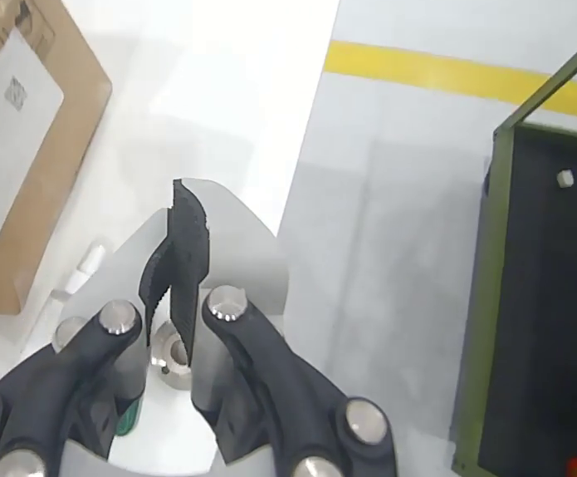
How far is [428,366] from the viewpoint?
2.983 ft

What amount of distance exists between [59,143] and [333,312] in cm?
72.6

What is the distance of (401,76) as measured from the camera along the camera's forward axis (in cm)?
104.6

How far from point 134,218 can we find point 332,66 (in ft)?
2.853

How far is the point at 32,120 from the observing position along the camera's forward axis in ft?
0.815

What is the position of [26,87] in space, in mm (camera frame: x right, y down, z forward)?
(-178, -104, 233)

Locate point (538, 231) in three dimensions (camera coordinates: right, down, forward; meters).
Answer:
(0.458, -0.014, 0.857)

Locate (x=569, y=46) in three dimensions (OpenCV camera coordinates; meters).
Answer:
(0.688, -0.469, 1.089)

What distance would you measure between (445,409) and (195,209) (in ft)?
3.016

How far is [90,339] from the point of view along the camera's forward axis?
0.241ft

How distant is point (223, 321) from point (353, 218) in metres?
0.896

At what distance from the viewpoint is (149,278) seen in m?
0.095

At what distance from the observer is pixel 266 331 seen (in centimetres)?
8.2

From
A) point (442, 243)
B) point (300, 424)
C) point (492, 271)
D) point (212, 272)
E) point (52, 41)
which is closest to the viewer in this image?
point (300, 424)

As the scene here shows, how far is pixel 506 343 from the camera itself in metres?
0.813

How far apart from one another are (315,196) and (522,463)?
612 mm

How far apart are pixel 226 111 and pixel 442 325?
74.3cm

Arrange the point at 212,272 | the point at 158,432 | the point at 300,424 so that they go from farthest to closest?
1. the point at 158,432
2. the point at 212,272
3. the point at 300,424

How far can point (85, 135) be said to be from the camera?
1.057ft

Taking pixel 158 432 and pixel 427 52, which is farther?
pixel 427 52

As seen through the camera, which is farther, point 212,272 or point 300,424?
point 212,272

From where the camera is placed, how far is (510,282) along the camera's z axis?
2.732 ft

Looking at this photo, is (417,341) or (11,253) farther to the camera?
(417,341)
